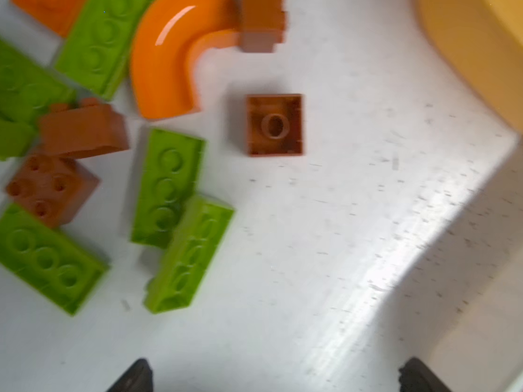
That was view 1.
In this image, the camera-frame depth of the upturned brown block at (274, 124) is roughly 0.179 m.
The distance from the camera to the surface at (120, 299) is 0.203 m.
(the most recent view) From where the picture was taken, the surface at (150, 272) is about 0.202 m away.
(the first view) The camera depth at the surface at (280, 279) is 0.202 m.
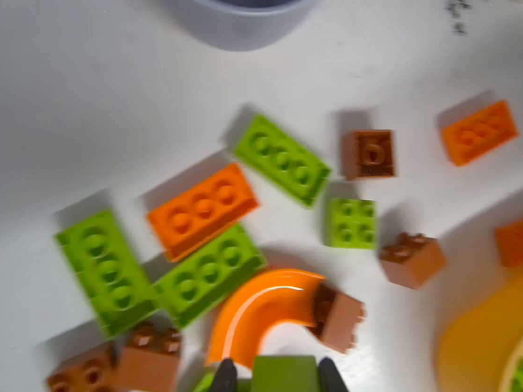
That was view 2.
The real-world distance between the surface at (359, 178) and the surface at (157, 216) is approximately 0.134 m.
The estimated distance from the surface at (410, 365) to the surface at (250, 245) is 0.153 m.
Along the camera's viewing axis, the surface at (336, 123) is 0.236 m out.
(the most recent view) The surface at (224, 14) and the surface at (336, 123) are 0.120 m apart.
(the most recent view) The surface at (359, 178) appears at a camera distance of 0.214 m.
